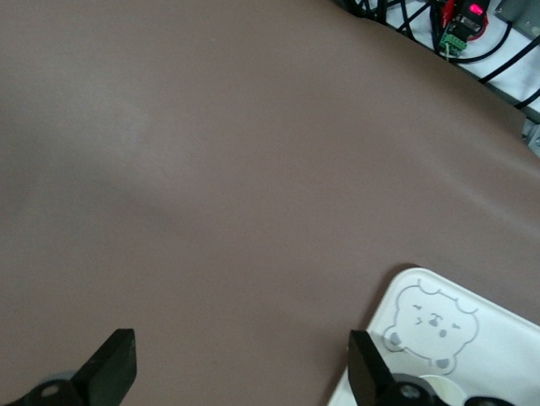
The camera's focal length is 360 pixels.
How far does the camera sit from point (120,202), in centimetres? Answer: about 41.5 cm
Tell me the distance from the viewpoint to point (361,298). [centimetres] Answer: about 41.8 cm
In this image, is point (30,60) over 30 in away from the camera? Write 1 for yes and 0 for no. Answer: 0
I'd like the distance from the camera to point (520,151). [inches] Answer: about 16.7 in
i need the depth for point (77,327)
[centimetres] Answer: about 41.0 cm
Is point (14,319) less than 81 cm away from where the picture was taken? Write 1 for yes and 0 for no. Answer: 1
